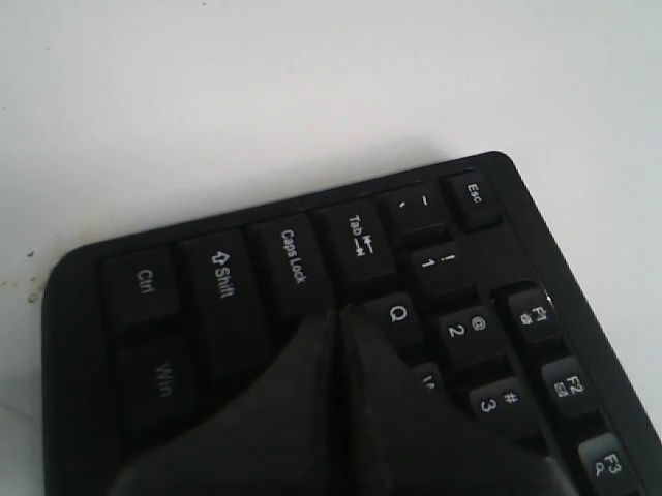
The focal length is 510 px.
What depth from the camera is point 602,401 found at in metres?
0.13

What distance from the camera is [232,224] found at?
0.14 meters

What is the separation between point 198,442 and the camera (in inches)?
2.44

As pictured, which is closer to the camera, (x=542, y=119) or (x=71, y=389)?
(x=71, y=389)

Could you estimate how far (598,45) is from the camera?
215 millimetres

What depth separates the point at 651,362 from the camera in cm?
16.0

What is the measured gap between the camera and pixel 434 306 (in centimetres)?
13.5

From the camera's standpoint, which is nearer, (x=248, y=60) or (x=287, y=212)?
(x=287, y=212)

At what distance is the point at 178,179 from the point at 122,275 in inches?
1.74

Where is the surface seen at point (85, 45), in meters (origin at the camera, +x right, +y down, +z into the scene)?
(-0.086, -0.063, 0.180)

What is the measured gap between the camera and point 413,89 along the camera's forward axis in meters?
0.19

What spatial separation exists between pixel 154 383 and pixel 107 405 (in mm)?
12

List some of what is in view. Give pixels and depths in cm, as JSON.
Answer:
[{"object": "black keyboard", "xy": [156, 311], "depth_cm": 12.6}]

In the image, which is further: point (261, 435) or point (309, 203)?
point (309, 203)

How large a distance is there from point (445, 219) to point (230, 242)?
0.201ft

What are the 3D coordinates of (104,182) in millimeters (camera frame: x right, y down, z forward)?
(-70, -14, 160)

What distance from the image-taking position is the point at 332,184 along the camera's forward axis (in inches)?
6.74

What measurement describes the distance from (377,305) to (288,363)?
0.05m
